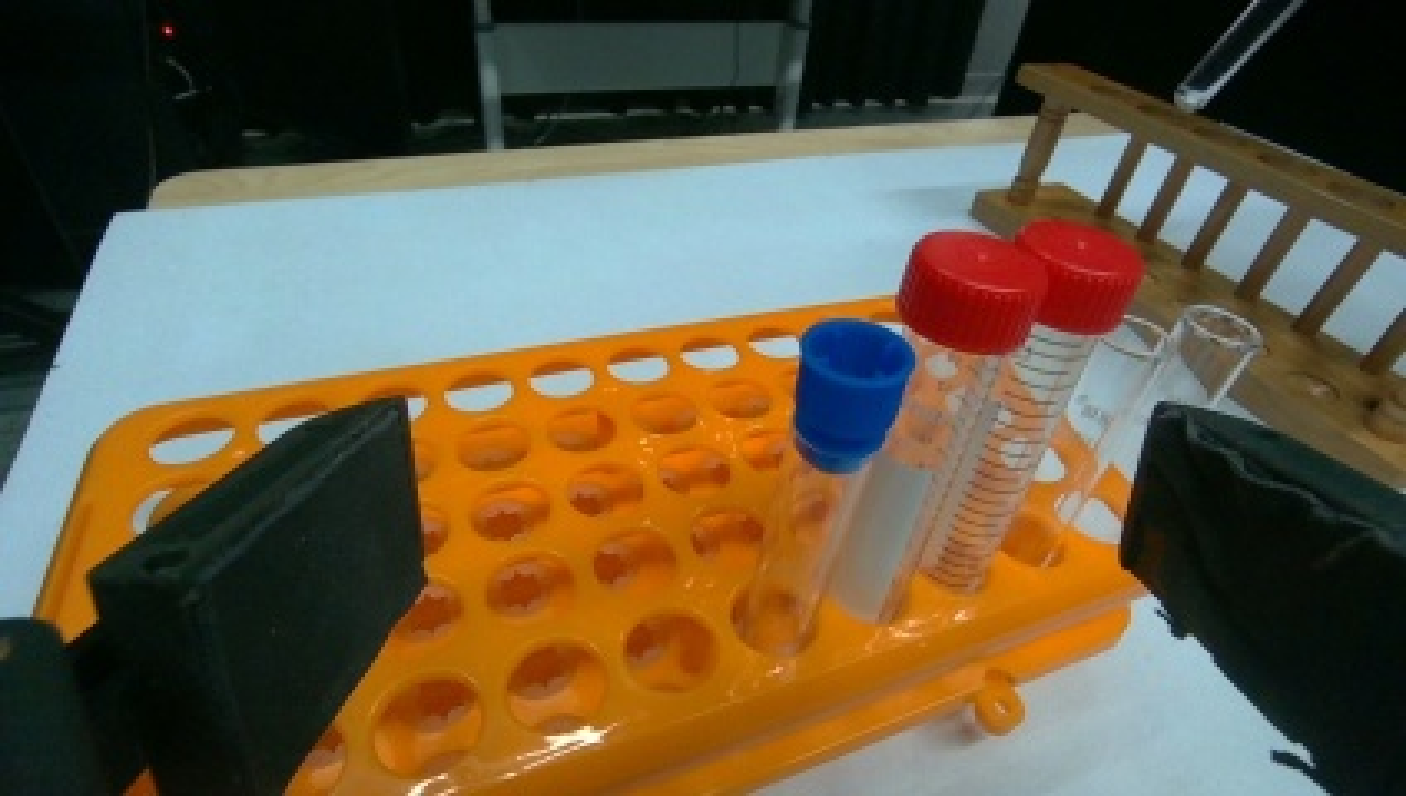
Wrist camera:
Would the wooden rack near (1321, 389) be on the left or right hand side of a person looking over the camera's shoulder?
right
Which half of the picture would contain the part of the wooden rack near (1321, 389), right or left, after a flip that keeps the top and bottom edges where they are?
left
